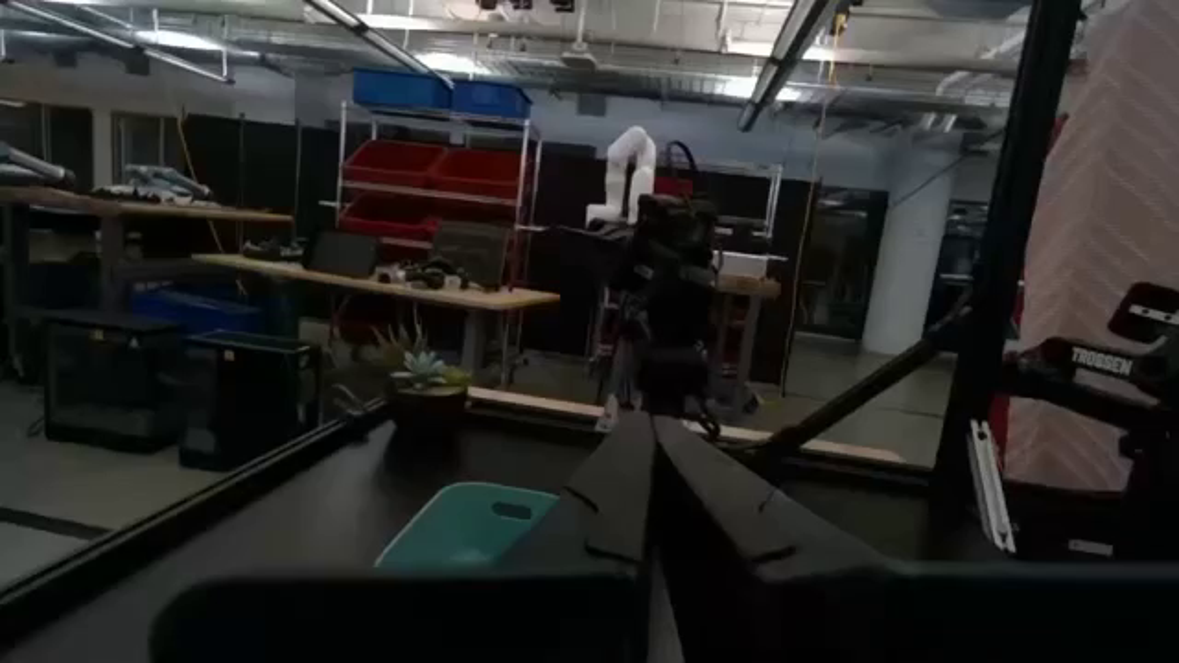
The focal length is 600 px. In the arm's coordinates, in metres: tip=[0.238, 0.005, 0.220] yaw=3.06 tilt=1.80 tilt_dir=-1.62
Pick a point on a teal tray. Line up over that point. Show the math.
Teal tray: at (465, 525)
Where the gripper would land: below the picture
Error right in the picture ≈ -0.088 m
Error up in the picture ≈ 0.349 m
Picture right, in the arm's axes = (cos(yaw), sin(yaw)) = (cos(3.06), sin(3.06)) = (-0.997, 0.082)
Picture up, in the arm's axes = (-sin(yaw), cos(yaw)) = (-0.082, -0.997)
Move = error right × picture right + error up × picture up = -0.088 × (-0.997, 0.082) + 0.349 × (-0.082, -0.997) = (0.059, -0.355) m
New position = tip + move = (0.238, 0.005) + (0.059, -0.355) = (0.297, -0.350) m
Length of the move = √(0.059² + (-0.355)²) = 0.360 m
Already lined up (within 0.02 m)? 0.360 ≥ 0.02, so no
